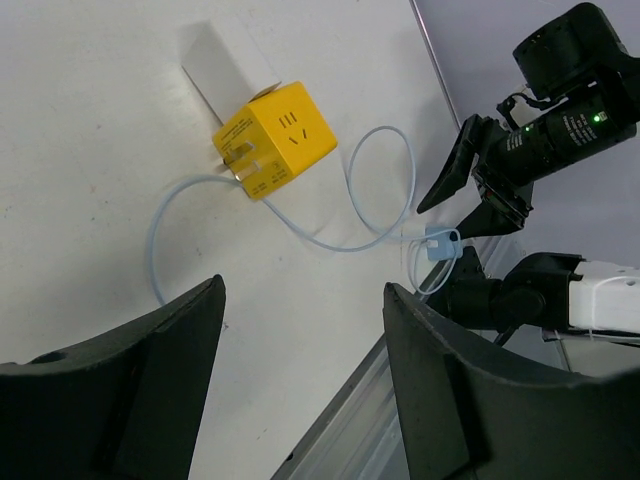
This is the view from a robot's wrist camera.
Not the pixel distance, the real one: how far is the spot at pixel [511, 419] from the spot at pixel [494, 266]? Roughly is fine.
62 cm.

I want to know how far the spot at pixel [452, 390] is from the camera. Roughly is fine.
7 cm.

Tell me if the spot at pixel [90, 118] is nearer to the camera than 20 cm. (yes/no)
No.

